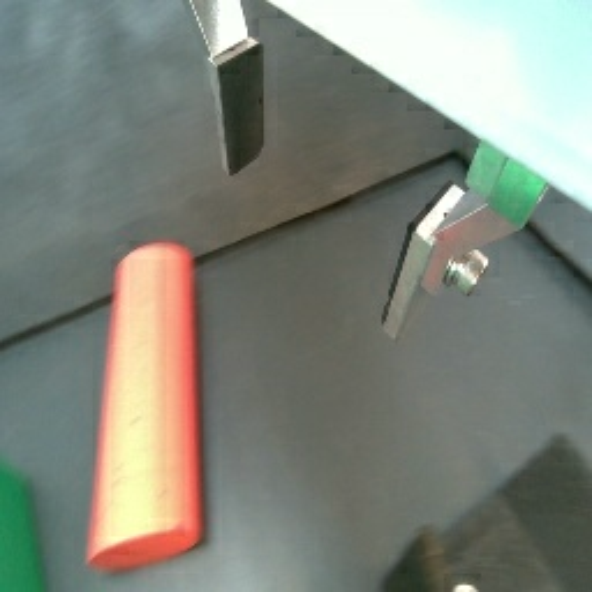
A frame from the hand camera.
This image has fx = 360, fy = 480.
Compare the spot at 523,237 with the spot at 526,179: which one is closer to the camera?
Answer: The spot at 526,179
Estimate the camera's range to the spot at 218,255.
Answer: ~304 millimetres
From where the camera sits, does the spot at 560,572 lie nearer than the spot at 174,327?
Answer: Yes
The spot at 248,61 is how far from the camera?
Answer: ~156 millimetres
The spot at 223,45 — depth?
Answer: ~148 millimetres
Judging from the image, how far is the spot at 560,572 from the spot at 523,237?
Answer: ~202 millimetres
